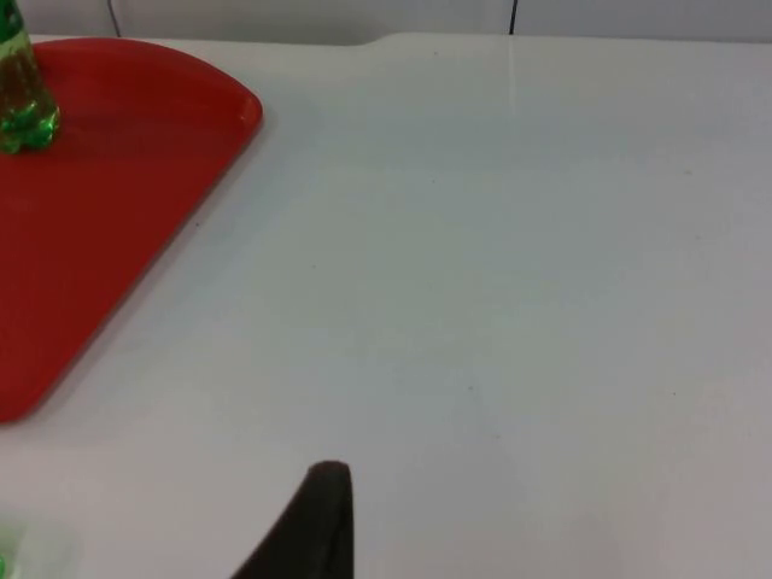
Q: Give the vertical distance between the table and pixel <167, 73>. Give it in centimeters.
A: 2.4 cm
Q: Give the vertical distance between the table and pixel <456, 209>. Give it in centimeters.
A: 0.0 cm
